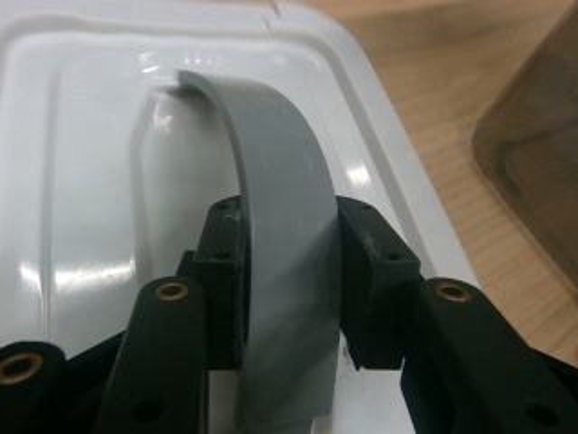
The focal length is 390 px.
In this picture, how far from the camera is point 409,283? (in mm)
78mm

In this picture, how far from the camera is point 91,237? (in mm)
127mm

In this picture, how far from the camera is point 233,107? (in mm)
100mm

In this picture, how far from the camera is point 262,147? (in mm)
95mm

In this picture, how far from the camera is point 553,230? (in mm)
180mm

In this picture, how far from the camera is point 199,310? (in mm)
65mm

